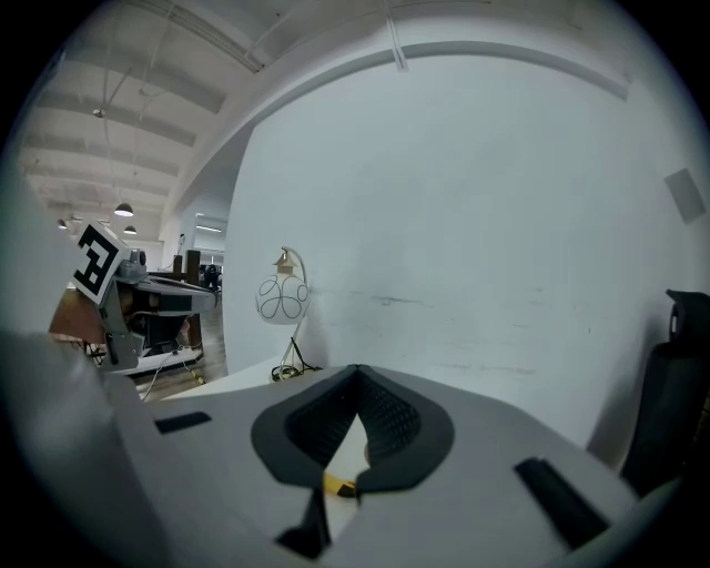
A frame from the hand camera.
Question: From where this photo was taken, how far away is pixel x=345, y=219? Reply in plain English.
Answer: Depth: 49.9 cm.

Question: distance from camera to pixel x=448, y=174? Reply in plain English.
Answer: Approximately 37.1 cm.

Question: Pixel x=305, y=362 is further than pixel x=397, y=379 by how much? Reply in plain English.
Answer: Pixel x=305, y=362 is 48.4 cm farther back.

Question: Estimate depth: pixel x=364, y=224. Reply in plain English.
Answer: I'd estimate 47.3 cm.

